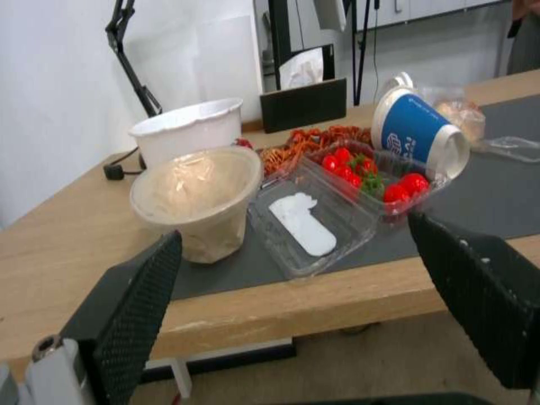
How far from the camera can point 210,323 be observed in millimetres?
235

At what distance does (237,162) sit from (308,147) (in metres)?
0.17

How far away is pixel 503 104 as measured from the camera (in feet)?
1.88

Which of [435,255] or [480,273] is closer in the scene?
[480,273]

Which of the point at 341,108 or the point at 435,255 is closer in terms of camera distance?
the point at 435,255

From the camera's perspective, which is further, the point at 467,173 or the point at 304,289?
the point at 467,173

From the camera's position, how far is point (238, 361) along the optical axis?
1.11m

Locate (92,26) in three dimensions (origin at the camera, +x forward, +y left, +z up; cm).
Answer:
(72.8, 48.6, 36.7)

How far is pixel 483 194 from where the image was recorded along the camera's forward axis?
1.041 feet

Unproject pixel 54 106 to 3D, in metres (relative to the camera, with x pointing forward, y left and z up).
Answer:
(0.783, 0.633, 0.221)

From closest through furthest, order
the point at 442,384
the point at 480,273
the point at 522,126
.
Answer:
the point at 480,273, the point at 522,126, the point at 442,384

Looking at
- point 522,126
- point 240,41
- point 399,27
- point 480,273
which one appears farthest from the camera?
point 399,27

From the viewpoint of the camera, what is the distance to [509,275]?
2.85 inches

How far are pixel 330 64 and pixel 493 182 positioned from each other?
2.40 metres

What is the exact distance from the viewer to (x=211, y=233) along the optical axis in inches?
10.11

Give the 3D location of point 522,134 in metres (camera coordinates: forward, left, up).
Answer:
(0.429, -0.394, 0.087)

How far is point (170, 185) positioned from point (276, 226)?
151 millimetres

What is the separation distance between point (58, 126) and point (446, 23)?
322.8 cm

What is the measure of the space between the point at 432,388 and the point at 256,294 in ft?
3.20

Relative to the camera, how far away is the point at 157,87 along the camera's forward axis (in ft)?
2.57

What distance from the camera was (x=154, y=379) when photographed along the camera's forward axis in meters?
1.13

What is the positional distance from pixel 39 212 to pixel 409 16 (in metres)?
2.71

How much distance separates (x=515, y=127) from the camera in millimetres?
462
